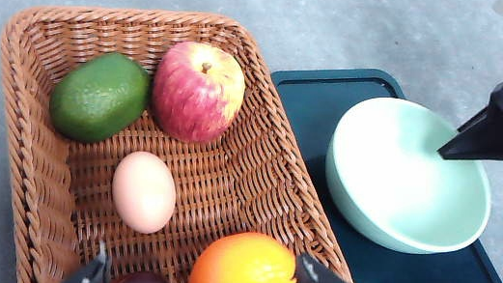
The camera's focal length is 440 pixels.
Q1. Suppose the image is cut down the middle and the two halves trade places. Would the part of the bowl at pixel column 405, row 174 then sit in the right-hand half?
a) no
b) yes
A1. a

Q2. In OpenGL-style texture coordinates with v = 0 at the bottom of the image, which has the greater v, the egg at pixel column 144, row 192 or the apple at pixel column 199, row 91?
a) the egg
b) the apple
A2. b

Q3. Which half of the photo could you skip when looking for the part of the basket at pixel column 36, row 174, right or left?
a) right
b) left
A3. a

